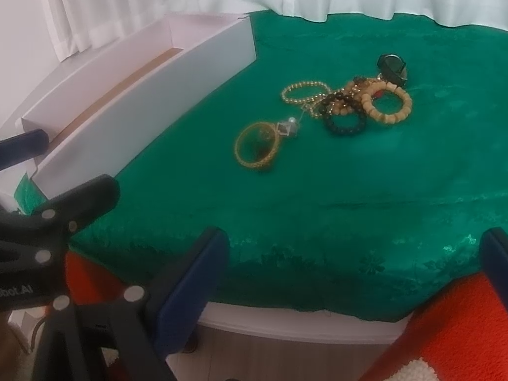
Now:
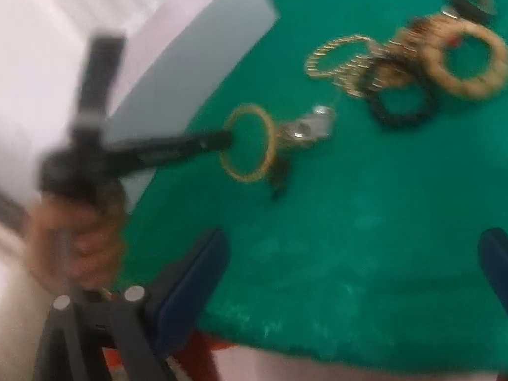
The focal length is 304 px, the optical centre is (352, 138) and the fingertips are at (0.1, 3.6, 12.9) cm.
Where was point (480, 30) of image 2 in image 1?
[396, 88]
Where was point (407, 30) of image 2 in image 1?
[352, 83]
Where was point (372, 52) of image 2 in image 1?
[330, 92]
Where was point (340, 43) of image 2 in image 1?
[307, 84]
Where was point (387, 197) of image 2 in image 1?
[333, 168]
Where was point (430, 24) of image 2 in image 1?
[366, 81]
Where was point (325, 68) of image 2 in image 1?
[296, 98]
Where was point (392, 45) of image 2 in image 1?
[342, 90]
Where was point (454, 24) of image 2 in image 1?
[380, 83]
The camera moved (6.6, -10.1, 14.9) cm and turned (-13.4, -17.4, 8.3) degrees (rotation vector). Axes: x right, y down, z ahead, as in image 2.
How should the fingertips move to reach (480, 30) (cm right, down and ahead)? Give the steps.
Match in image 1: (396, 88)
Lens distortion: too large to triangulate
Depth by eye ~ 26.8 cm
Right of the camera ~ 12.6 cm
Down from the camera ~ -10.7 cm
Offset = (right, down, depth) - fingertips = (12.6, -10.7, 26.8) - (0.1, 3.6, 12.9) = (12.5, -14.3, 13.9) cm
Would closing now pinch that exact spot? no
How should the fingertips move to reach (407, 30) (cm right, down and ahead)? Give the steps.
Match in image 1: (352, 83)
Lens distortion: too large to triangulate
Depth by eye ~ 29.1 cm
Right of the camera ~ 5.5 cm
Down from the camera ~ -10.9 cm
Offset = (right, down, depth) - fingertips = (5.5, -10.9, 29.1) - (0.1, 3.6, 12.9) = (5.4, -14.5, 16.2) cm
Would closing now pinch that exact spot? no
